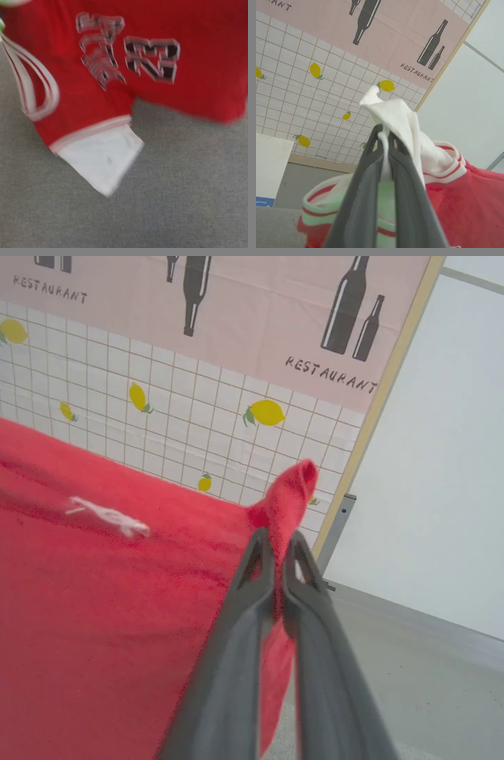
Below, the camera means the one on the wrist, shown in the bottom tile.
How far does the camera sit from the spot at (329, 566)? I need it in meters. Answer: Close to 1.014 meters.
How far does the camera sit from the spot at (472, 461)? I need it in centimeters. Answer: Around 77.8 centimeters.
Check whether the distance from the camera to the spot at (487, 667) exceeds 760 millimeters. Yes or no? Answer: yes
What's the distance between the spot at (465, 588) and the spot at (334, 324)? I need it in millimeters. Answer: It comes to 773 millimeters.
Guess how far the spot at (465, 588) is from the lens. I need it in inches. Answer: About 36.4 inches from the camera.
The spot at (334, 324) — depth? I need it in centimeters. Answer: Somewhere near 60.0 centimeters.
